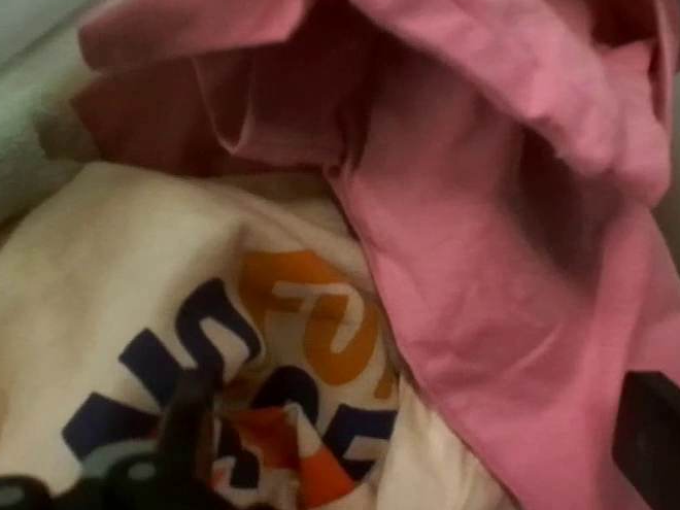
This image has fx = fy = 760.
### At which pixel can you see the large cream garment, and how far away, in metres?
(x=26, y=330), 0.17 m

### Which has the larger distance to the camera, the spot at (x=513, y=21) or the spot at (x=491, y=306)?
spot at (x=491, y=306)

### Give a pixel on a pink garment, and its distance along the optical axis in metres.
(x=489, y=259), 0.18 m

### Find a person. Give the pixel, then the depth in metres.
No person in view.

